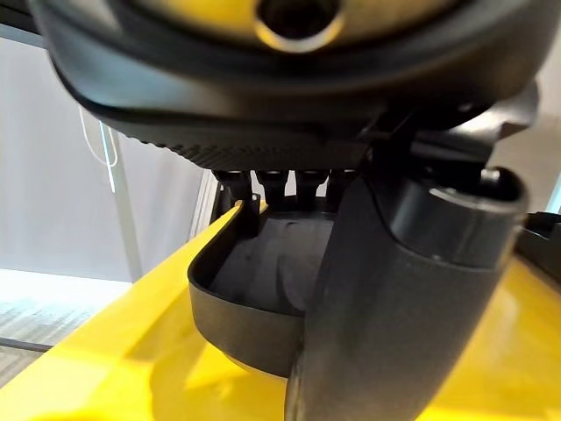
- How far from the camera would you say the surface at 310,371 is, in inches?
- 3.4 inches from the camera.
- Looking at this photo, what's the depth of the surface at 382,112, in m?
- I'd say 0.055 metres.
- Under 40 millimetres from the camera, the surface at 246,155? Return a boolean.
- false
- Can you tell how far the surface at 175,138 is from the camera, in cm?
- About 6.3 centimetres.
